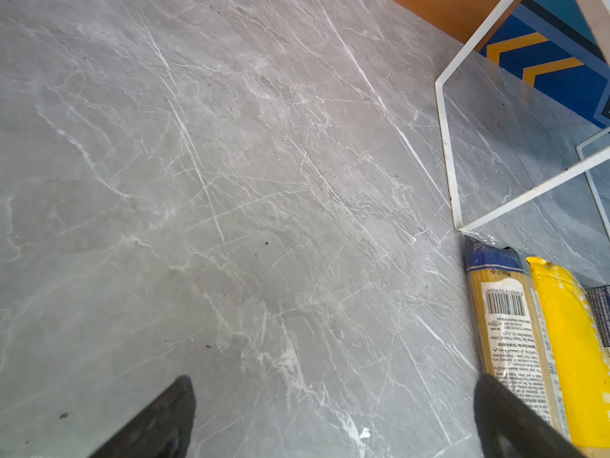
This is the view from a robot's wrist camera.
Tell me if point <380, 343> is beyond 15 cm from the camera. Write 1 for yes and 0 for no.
1
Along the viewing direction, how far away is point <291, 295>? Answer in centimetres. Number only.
21.3
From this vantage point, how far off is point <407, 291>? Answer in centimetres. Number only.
24.0
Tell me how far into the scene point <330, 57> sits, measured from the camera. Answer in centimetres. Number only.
32.3
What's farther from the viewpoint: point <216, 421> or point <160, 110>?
point <160, 110>
